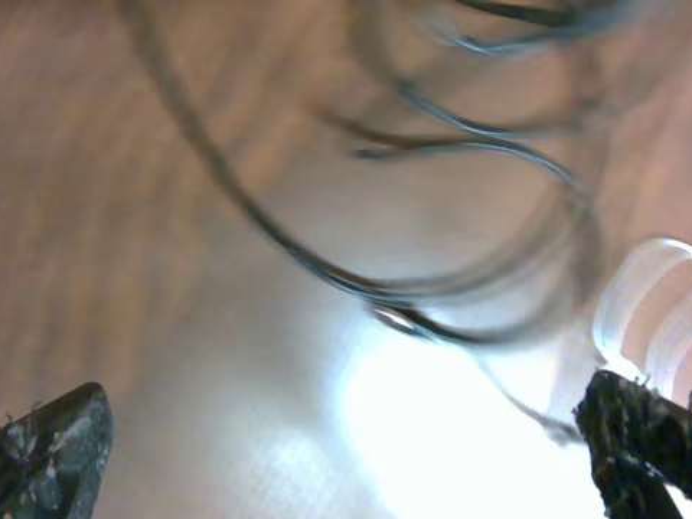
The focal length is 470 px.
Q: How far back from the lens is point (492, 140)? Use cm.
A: Approximately 24.7 cm.
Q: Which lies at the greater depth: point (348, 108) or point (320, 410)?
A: Point (320, 410).
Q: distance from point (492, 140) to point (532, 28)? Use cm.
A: Approximately 5.9 cm.
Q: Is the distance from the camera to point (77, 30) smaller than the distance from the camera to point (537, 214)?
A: Yes.
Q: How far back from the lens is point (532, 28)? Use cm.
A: Approximately 23.7 cm.
